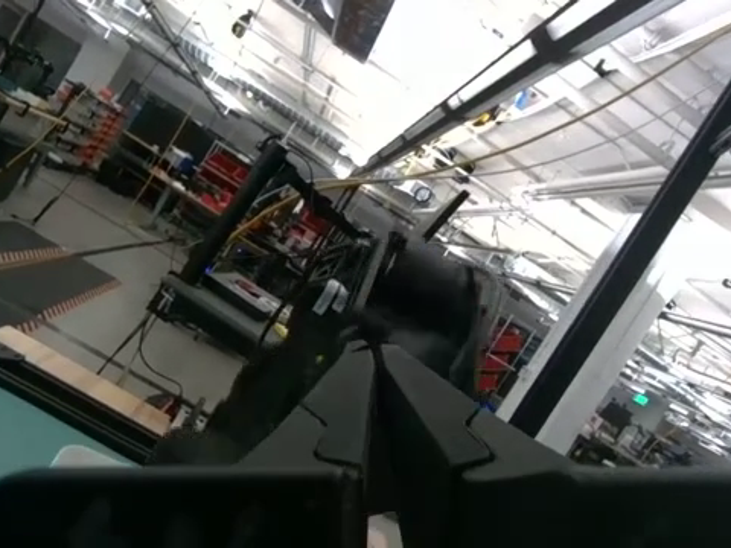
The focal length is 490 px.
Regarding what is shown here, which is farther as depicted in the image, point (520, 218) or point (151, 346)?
point (520, 218)

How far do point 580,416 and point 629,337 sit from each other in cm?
71.5

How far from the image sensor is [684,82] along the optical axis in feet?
8.897

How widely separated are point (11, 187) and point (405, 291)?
15.538 feet

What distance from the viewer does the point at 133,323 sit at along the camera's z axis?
325.2 cm

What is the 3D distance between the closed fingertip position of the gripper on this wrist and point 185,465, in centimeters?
23.7

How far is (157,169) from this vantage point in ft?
16.100

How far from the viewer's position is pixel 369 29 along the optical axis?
3.600 meters

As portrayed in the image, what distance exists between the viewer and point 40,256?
331.6cm

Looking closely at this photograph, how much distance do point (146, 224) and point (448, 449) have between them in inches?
224.47

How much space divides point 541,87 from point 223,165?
2.968 meters

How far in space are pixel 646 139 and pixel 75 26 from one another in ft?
16.777

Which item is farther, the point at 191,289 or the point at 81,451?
the point at 191,289

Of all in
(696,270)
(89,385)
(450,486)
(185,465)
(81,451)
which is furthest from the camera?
(696,270)

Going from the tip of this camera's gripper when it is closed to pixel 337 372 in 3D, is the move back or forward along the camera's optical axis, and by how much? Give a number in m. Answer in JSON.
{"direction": "back", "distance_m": 0.021}

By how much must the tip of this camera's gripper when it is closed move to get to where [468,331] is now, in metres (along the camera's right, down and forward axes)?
(0.056, 0.013, 0.178)

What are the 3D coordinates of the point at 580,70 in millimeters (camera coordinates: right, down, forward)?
(1338, -1269, 3169)

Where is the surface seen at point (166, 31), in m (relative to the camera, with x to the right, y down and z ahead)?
(-1.930, -2.355, 4.647)

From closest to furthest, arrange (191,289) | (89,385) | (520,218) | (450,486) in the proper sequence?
(450,486)
(89,385)
(191,289)
(520,218)

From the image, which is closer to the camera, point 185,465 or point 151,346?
point 185,465

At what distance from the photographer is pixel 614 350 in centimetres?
382.6

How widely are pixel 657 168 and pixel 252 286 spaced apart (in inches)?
114.09

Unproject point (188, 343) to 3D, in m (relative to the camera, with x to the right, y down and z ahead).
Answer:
(-1.286, 0.501, 3.478)

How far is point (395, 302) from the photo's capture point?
28.2cm

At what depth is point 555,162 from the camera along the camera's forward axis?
419.0 centimetres

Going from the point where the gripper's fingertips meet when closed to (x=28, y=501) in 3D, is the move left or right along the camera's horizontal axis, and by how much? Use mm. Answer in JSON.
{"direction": "left", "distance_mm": 26}

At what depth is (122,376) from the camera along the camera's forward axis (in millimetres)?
2539
